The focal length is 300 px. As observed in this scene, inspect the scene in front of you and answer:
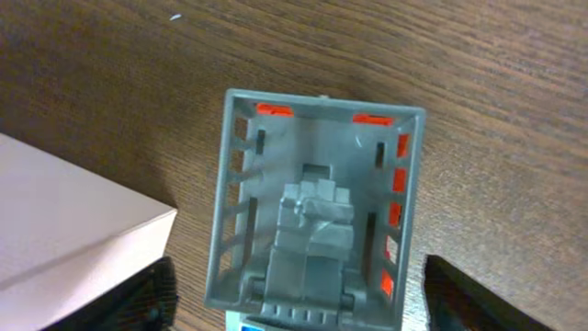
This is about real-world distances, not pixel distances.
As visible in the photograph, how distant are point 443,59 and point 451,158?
0.044 m

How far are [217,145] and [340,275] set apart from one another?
10.4cm

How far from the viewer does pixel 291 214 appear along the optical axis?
0.063 metres

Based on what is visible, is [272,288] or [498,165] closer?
[272,288]

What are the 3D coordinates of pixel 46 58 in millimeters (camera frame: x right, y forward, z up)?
(-131, 158, 57)

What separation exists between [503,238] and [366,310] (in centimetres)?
10.7

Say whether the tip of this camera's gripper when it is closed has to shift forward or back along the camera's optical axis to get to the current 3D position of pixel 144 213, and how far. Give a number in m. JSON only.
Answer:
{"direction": "forward", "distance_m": 0.042}

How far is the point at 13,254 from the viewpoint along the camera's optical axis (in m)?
0.085

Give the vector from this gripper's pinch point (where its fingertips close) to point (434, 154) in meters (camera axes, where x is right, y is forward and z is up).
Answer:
(0.064, 0.038, 0.039)

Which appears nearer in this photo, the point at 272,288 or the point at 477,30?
the point at 272,288

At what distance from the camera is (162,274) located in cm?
8.7

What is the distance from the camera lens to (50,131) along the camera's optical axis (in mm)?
161

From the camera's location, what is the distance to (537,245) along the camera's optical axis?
0.427 feet

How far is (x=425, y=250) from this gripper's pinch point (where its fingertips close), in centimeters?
7.6

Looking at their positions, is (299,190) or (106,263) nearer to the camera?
(299,190)

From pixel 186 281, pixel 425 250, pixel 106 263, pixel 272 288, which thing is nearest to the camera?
pixel 272 288

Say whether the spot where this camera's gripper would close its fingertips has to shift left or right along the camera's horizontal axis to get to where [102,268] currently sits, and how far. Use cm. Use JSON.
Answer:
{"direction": "left", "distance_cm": 7.0}

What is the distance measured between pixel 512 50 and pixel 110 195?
7.52 inches

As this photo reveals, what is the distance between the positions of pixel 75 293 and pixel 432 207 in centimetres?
14.4

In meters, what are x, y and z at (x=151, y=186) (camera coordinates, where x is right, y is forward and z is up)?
(-0.073, 0.155, -0.011)

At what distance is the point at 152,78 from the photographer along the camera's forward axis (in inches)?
5.88

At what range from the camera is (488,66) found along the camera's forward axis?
0.127 m

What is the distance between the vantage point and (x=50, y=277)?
0.286 ft

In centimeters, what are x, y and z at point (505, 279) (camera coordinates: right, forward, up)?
(9.7, 13.3, -5.2)

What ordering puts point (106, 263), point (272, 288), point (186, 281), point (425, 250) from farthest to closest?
point (186, 281)
point (425, 250)
point (106, 263)
point (272, 288)

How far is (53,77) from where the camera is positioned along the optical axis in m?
0.158

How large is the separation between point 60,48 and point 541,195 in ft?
0.801
